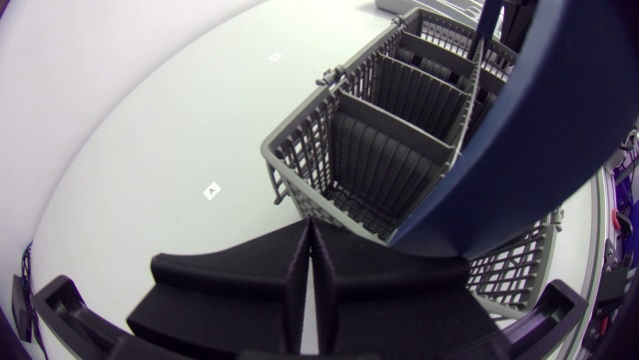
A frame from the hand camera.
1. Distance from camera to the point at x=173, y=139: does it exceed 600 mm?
No
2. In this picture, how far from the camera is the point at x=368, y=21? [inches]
15.1 in
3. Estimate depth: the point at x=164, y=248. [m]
0.192 m
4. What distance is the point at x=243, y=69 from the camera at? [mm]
328 mm
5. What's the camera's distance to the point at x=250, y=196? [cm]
21.5 cm
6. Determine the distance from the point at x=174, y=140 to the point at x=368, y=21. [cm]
41.3 cm
